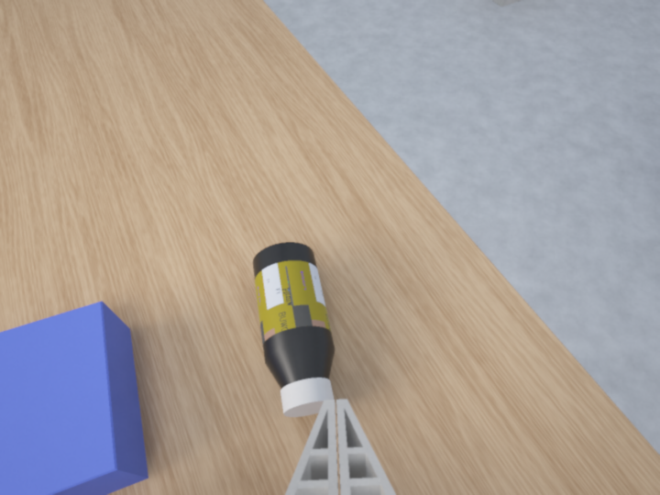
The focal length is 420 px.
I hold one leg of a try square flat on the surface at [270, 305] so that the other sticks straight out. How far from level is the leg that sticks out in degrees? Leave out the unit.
54
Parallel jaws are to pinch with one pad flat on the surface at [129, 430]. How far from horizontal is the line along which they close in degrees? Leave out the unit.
0
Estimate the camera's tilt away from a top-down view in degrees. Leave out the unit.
33
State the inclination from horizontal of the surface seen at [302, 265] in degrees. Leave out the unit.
31
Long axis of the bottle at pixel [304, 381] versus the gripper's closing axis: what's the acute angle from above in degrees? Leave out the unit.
80
